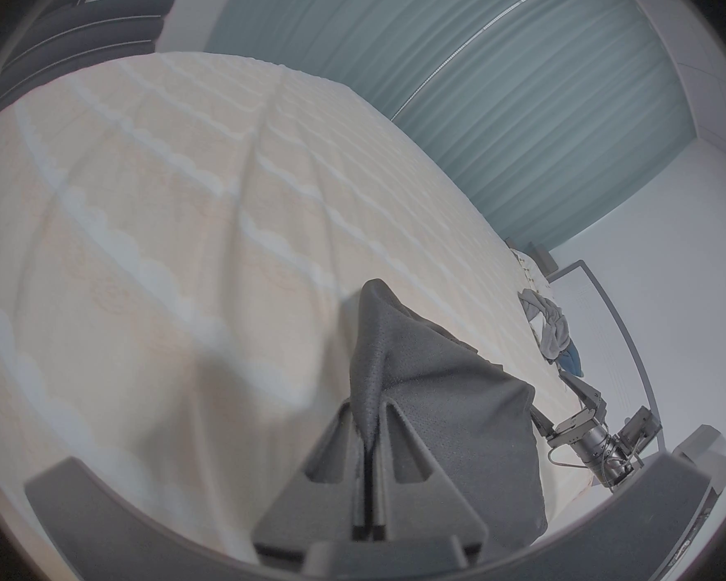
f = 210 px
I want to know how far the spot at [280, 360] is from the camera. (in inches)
Approx. 4.1 inches.
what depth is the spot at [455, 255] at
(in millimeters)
Approx. 361 millimeters.
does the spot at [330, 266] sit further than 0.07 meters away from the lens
Yes.
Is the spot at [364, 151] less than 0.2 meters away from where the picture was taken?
No.
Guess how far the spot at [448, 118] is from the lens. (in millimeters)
Approx. 1058 millimeters.
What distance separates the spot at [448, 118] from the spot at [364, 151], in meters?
Approx. 1.213 meters.
